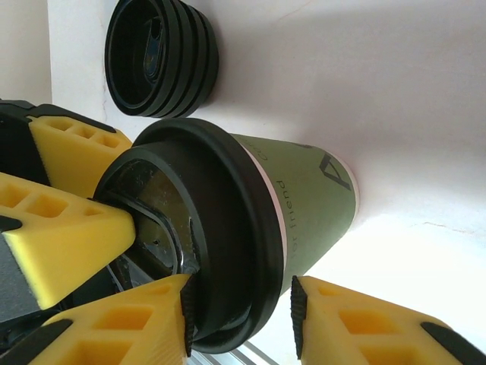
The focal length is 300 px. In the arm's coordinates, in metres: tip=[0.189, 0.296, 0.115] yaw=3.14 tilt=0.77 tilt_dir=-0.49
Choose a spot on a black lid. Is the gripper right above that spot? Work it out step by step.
Black lid: pixel (220, 228)
Spot straight below the gripper: (245, 289)
Offset right in the picture ~ -0.004 m
Offset up in the picture ~ 0.021 m
Picture right, in the arm's axes = (cos(yaw), sin(yaw)) = (cos(3.14), sin(3.14)) = (-1.000, 0.002)
Picture up, in the arm's axes = (-sin(yaw), cos(yaw)) = (-0.002, -1.000)
Move = offset right * picture right + offset up * picture up = -0.004 * (-1.000, 0.002) + 0.021 * (-0.002, -1.000) = (0.004, -0.021) m
Goal = tip + move = (0.189, 0.296) + (0.004, -0.021) = (0.193, 0.275) m
Distance to move = sqrt(0.004**2 + (-0.021)**2) = 0.021 m
Lined up (within 0.02 m)? 0.021 >= 0.02, so no
